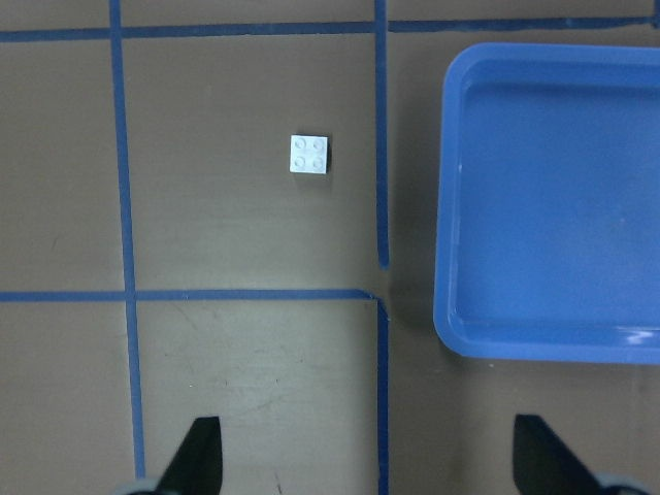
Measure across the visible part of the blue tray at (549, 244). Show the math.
Real size ≈ 26.5 cm
Opposite edges: (546, 359), (556, 45)
Size in the image = √((556 - 546)² + (359 - 45)²) = 314 px
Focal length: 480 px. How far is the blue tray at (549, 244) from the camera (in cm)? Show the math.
Depth = focal length · real size / size in the image = 480 · 26.5 / 314 = 40.5 cm
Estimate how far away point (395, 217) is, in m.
0.445
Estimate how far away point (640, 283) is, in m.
0.443
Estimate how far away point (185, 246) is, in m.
0.454
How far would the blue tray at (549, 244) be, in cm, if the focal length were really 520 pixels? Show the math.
Depth = focal length · real size / size in the image = 520 · 26.5 / 314 = 43.9 cm
